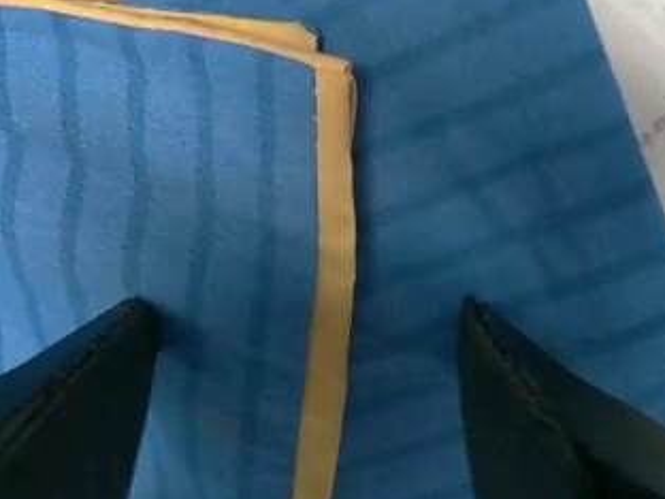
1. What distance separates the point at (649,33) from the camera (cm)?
The range from the camera to the point at (649,33) is 12.9 cm.
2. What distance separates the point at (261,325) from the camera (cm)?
From where the picture was taken, the point at (261,325) is about 14.8 cm away.
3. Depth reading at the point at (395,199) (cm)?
Judging by eye, the point at (395,199) is 14.3 cm from the camera.
